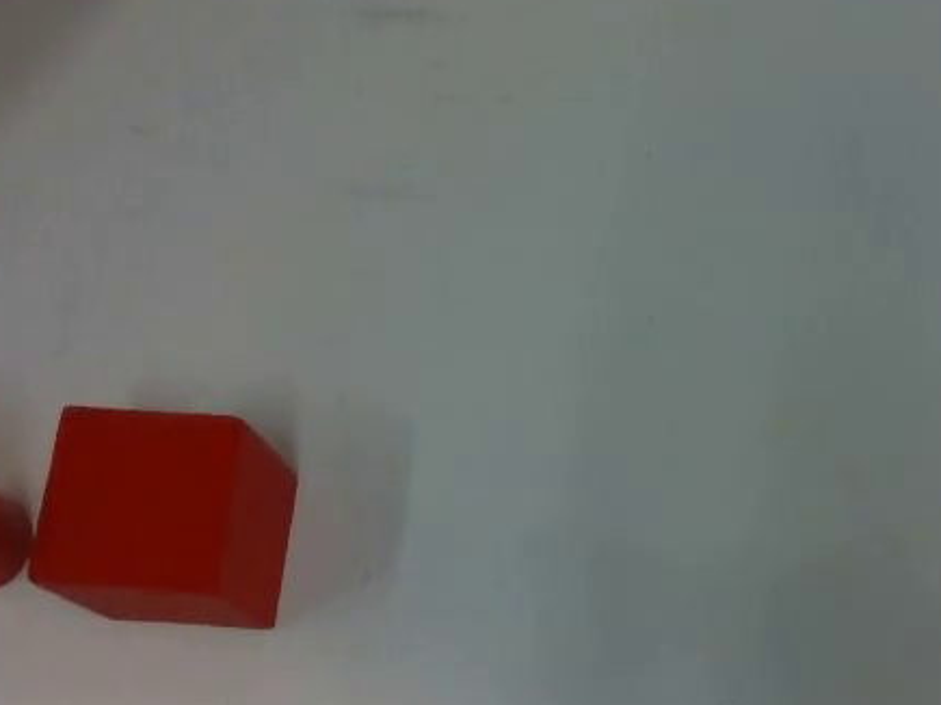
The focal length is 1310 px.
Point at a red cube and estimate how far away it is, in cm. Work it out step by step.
Position in the image: (165, 522)
Edge pixels: (45, 497), (288, 535)
Size in pixels = √((288 - 45)² + (535 - 497)²) = 246 px
Real size ≈ 6.4 cm
Distance = focal length · real size / size in pixels = 1310 · 6.4 / 246 = 34.1 cm
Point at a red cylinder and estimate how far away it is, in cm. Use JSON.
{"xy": [5, 530], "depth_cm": 37.2}
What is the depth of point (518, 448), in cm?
39.0
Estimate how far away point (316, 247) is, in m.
0.41
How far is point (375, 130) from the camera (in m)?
0.42
